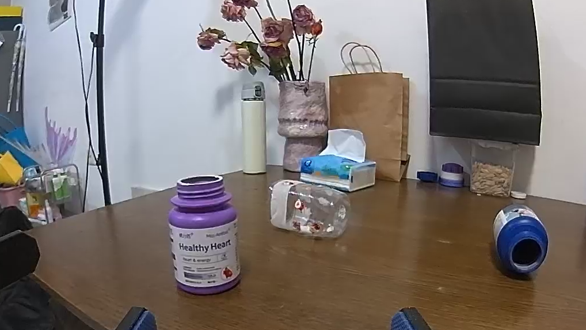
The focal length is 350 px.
Q: If a background remover erased everything farther away than the nearer of the vase and the bottle at pixel (303, 208), would the vase be erased?
A) yes
B) no
A: A
Q: Which is safer from a crop that removes the top part of the photo, the vase or the bottle at pixel (303, 208)?
A) the bottle
B) the vase
A: A
Q: If the bottle at pixel (303, 208) were perfectly sharp in this shot, would any blur on the vase come from it being in front of the focus or behind the focus?
A) in front of the focus
B) behind the focus
A: B
